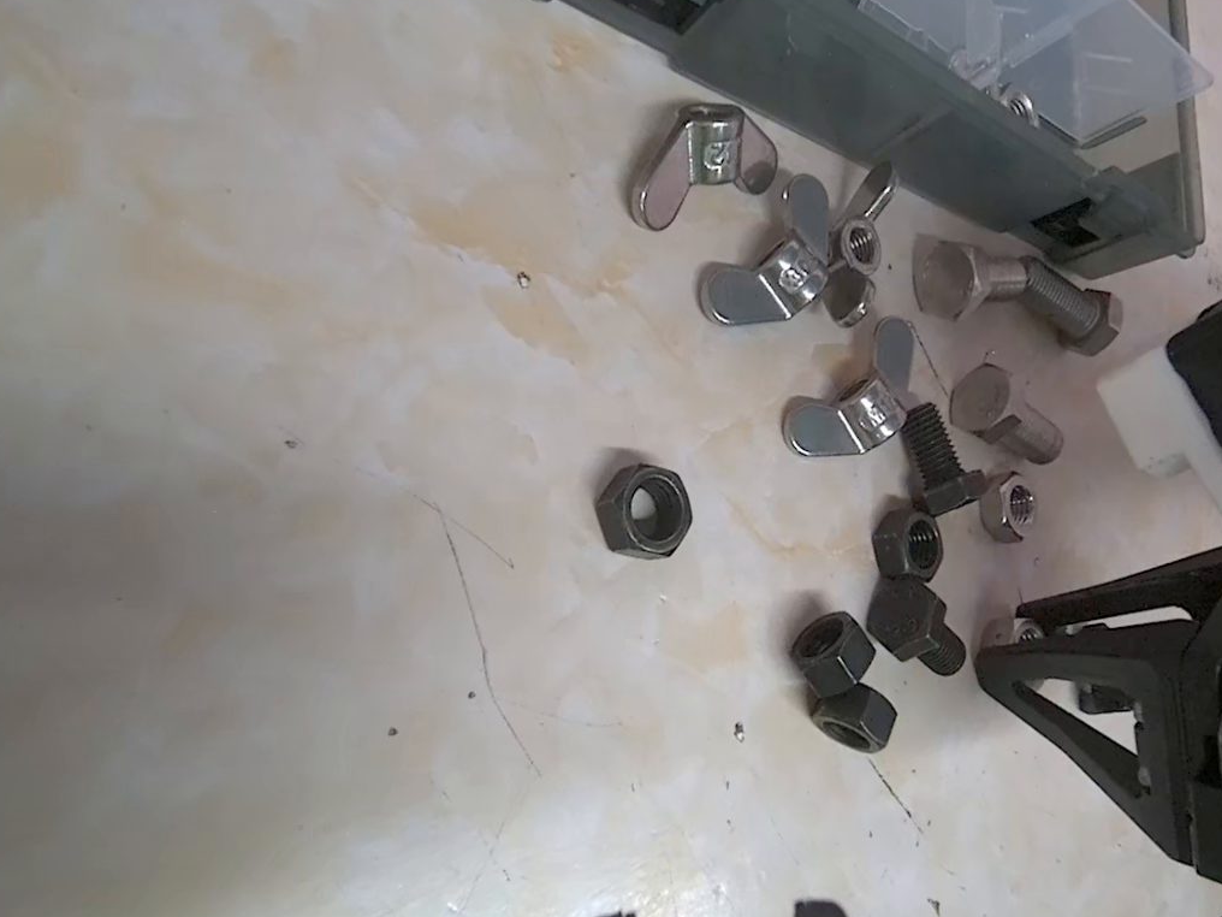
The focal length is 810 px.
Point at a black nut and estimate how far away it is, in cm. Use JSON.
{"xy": [645, 536], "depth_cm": 20.5}
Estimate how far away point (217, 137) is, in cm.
16.0
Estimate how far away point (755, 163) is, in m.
0.233
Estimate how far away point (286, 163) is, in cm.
16.7
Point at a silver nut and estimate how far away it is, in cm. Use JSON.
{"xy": [1006, 506], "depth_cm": 28.6}
